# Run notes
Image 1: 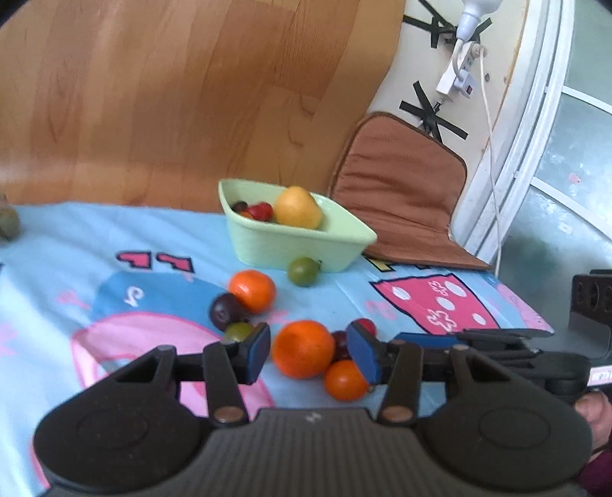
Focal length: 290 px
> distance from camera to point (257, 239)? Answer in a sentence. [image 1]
The distance from the camera to point (257, 239) is 260 mm.
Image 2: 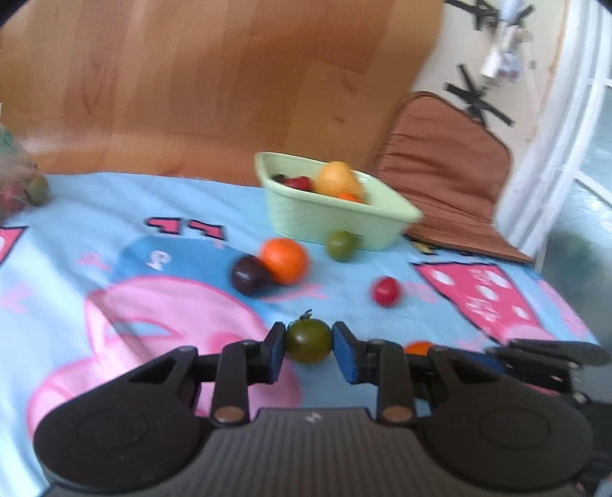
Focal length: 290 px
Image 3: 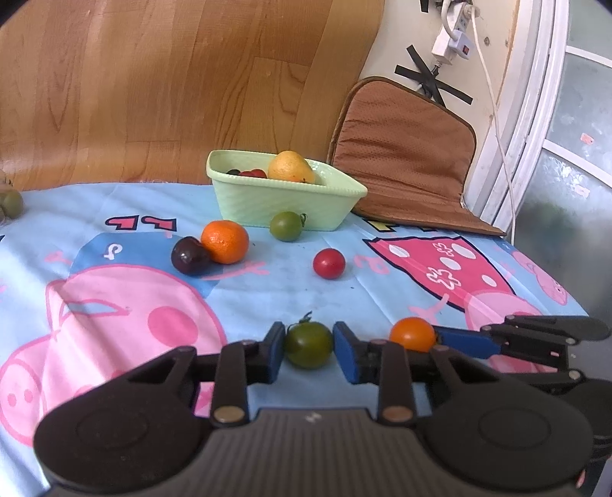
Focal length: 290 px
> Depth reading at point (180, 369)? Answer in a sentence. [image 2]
The camera is separated from point (180, 369) by 77 mm.
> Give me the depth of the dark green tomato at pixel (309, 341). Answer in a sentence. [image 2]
From the look of it, the dark green tomato at pixel (309, 341) is 143 mm from the camera.
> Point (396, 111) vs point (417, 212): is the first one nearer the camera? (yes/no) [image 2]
No
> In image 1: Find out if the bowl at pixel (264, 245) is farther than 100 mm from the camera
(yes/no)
Yes
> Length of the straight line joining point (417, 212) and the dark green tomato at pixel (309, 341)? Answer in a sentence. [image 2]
The segment joining point (417, 212) and the dark green tomato at pixel (309, 341) has a length of 213 mm.
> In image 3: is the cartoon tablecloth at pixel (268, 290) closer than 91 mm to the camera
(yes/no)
No
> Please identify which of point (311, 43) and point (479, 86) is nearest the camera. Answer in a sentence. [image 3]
Looking at point (311, 43) and point (479, 86), what sits nearer the lens is point (311, 43).
